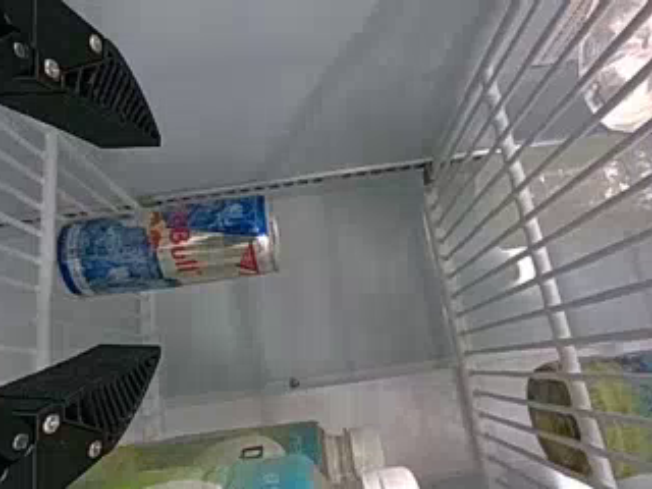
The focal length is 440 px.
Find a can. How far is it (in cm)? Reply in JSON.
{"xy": [178, 245], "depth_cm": 26.6}
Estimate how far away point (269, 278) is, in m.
0.441
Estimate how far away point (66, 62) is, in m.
0.125
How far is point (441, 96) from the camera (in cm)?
32.1
